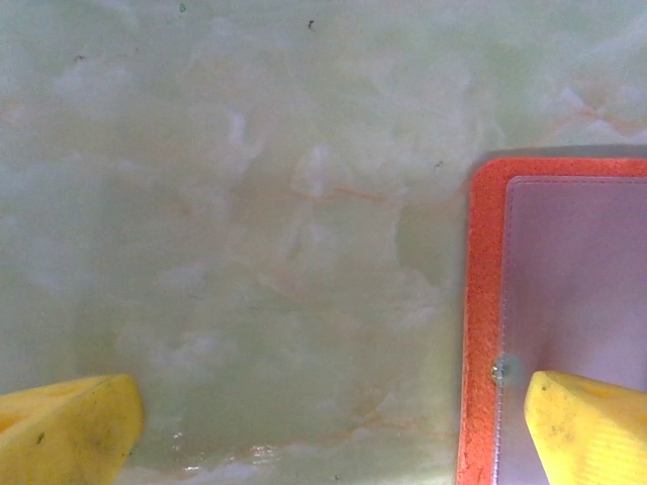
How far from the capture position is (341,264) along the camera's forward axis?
0.095 metres

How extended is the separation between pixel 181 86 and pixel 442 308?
8.0cm

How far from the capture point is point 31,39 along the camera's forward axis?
8.4 cm

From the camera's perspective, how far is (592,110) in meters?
0.098

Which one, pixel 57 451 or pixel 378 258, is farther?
pixel 378 258

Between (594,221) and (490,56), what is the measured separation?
0.049m

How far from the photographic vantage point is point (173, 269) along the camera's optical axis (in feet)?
0.298

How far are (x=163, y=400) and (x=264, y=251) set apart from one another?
0.139 feet

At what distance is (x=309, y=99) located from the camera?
9.1 cm

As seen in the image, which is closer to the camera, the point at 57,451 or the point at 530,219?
the point at 57,451

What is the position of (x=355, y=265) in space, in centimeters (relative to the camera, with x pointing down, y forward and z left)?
(0.5, 9.5, -0.8)

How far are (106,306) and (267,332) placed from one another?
0.121 feet

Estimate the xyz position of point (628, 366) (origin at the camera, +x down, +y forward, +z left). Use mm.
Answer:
(32, 103, -80)

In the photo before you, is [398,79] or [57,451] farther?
[398,79]

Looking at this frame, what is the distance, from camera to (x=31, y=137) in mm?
86

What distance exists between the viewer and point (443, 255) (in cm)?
9.7

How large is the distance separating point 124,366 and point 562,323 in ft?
0.354

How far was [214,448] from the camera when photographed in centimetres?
9.5

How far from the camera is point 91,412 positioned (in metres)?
0.077

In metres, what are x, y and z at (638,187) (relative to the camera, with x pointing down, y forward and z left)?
(-0.014, 0.100, -0.080)
